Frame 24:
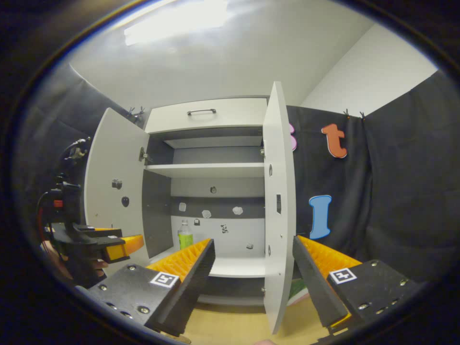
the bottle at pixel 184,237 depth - 620 millimeters
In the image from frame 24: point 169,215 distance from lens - 753 millimeters
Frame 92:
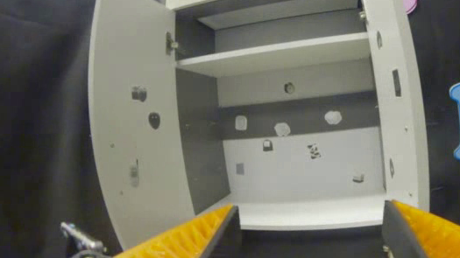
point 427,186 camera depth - 261 millimeters
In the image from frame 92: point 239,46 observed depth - 880 millimeters
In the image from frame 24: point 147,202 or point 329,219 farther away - Point 329,219
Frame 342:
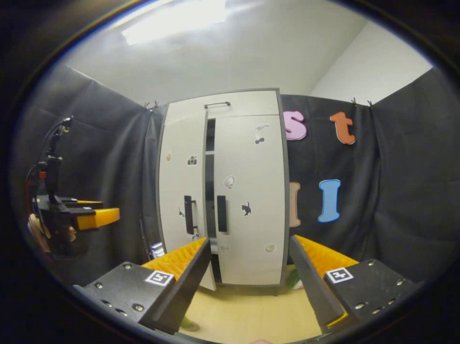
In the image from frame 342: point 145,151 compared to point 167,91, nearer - Point 145,151
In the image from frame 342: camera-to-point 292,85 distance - 2094 millimeters
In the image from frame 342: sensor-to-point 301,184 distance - 843 millimeters
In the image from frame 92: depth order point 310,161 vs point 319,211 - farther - Point 310,161
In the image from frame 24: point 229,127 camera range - 557 millimeters
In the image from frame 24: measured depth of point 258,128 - 555 millimeters
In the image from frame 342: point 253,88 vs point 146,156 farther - Point 146,156
